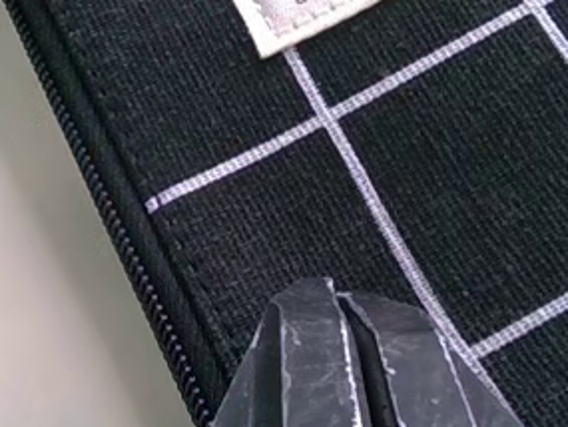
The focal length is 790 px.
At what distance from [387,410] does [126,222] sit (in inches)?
2.44

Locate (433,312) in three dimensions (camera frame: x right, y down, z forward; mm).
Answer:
(20, 13, 105)

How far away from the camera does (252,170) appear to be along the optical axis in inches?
4.52

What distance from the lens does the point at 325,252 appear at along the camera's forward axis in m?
0.11

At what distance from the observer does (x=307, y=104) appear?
11.7 centimetres

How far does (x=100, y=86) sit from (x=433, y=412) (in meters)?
0.08

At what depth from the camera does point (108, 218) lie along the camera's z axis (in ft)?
0.39

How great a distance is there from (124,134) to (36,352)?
1.48 inches

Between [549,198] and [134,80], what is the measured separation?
64mm

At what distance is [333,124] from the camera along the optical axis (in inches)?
4.56

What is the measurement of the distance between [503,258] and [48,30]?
3.19 inches

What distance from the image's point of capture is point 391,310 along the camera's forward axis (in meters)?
0.08

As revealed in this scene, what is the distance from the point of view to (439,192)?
111mm

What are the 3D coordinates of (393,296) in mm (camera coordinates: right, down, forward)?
(15, 11, 106)

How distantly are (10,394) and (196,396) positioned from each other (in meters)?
0.03

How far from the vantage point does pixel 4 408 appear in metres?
0.12

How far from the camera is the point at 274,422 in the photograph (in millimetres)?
66

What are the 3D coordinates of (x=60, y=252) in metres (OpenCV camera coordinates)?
(-0.037, 0.006, 0.130)
